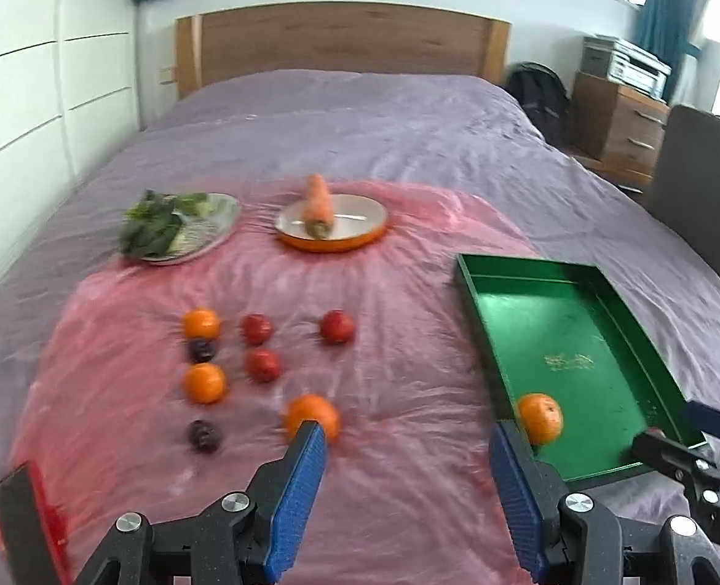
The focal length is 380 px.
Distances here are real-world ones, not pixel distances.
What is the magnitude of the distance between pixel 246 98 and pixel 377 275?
114.1 cm

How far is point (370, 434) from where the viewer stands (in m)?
0.289

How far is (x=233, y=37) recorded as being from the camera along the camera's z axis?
137.0 cm

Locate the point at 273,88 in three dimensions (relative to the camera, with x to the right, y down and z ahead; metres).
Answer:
(-0.342, -0.770, 1.256)

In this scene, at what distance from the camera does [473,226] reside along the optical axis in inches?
21.78

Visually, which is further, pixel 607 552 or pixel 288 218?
pixel 288 218

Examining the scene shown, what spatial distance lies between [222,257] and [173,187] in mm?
313

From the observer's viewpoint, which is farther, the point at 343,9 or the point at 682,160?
the point at 343,9

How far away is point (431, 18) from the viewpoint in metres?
1.370

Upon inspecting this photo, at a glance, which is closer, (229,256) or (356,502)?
(356,502)

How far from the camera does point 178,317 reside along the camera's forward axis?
39.7 centimetres

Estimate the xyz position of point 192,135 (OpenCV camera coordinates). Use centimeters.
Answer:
(-51.1, -47.7, 99.0)

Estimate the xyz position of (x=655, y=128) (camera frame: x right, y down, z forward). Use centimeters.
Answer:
(142.0, -88.0, 132.1)

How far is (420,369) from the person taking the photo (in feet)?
1.117

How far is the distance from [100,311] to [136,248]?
12.3 cm

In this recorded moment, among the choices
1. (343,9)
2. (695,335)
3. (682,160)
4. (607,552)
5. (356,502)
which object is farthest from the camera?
(343,9)

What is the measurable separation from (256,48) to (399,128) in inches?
37.53

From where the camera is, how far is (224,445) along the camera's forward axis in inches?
11.08

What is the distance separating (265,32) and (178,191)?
3.961 feet

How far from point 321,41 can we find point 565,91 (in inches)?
47.81

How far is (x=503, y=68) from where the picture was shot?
1.509m

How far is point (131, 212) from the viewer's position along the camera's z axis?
474mm

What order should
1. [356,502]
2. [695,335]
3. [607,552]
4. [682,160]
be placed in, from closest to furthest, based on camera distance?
[607,552] < [356,502] < [695,335] < [682,160]
